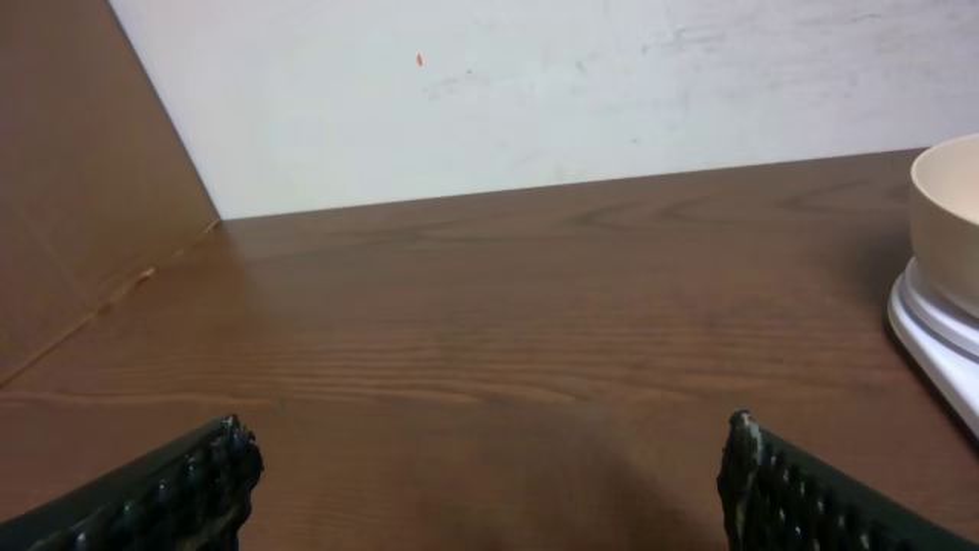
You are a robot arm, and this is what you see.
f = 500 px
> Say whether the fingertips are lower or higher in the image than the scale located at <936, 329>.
Lower.
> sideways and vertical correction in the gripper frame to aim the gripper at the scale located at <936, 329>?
24.1cm to the right, then 7.2cm down.
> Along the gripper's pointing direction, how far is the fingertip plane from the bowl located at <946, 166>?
Roughly 23.2cm.
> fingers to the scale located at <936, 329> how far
Roughly 29.6cm.
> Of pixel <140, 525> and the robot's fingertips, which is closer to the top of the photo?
The robot's fingertips.
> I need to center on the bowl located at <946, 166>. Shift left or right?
Right.
